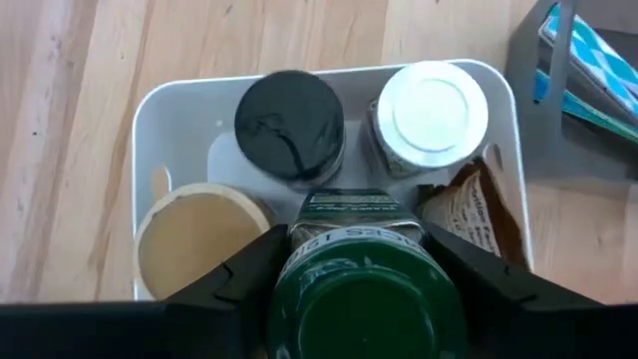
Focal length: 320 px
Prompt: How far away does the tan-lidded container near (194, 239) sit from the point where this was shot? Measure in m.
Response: ~0.127 meters

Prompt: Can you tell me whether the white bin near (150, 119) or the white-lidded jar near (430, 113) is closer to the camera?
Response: The white-lidded jar

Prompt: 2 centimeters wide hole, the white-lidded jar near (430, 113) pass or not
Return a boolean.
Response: False

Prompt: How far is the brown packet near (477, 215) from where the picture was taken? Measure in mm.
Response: ~137 millimeters

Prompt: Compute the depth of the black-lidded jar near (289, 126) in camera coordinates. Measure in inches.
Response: ~5.0 inches

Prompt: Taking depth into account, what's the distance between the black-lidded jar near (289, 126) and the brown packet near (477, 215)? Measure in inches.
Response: ~3.5 inches

